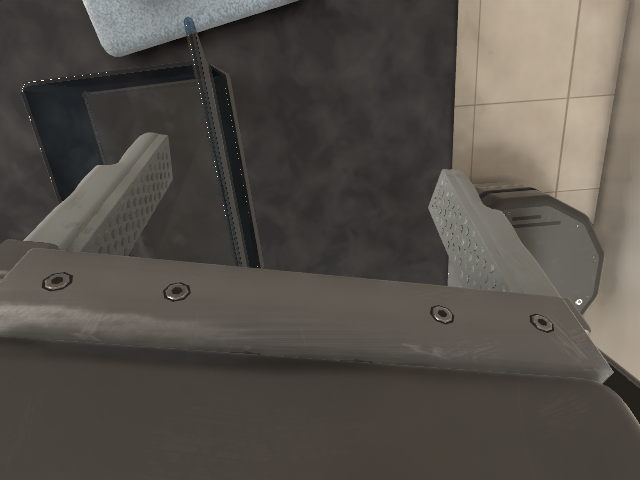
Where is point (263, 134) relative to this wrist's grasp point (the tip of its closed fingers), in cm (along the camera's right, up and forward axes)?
(-6.6, 10.6, 32.6)

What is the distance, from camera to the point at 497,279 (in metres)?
0.111

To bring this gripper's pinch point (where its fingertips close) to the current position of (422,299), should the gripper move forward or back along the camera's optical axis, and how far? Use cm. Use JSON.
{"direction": "back", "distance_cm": 8.4}

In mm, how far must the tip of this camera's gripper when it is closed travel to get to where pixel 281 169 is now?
350

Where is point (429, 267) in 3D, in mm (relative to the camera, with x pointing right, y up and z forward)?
(158, -40, 557)

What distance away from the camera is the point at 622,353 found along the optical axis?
1.276 m

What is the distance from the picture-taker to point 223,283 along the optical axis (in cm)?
7.4

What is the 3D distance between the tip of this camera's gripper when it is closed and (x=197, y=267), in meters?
0.093

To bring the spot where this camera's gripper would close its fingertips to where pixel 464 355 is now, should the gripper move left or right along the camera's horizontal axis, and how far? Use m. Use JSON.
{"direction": "right", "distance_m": 0.031}

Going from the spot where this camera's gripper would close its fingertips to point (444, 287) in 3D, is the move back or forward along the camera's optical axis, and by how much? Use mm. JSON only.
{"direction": "back", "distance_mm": 80}

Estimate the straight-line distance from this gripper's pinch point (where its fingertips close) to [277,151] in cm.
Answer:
34.8

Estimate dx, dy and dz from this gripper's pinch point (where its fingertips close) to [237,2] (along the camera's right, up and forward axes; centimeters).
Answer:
(-8.3, 22.8, 25.4)

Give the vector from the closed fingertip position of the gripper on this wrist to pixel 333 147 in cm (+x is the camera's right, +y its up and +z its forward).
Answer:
(2.3, 9.2, 33.5)

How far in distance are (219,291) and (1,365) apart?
3.3cm

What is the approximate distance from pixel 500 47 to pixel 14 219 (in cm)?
127.8

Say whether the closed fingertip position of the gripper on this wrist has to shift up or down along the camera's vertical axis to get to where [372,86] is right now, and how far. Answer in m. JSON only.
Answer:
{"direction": "up", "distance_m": 0.162}

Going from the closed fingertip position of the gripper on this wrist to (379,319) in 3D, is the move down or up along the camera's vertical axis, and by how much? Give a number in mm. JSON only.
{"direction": "down", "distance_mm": 43}

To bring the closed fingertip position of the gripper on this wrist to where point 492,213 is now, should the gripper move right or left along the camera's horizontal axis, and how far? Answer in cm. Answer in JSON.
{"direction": "right", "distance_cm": 6.6}

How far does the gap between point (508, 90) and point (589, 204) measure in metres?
0.505

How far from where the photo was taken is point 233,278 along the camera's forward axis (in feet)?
0.246
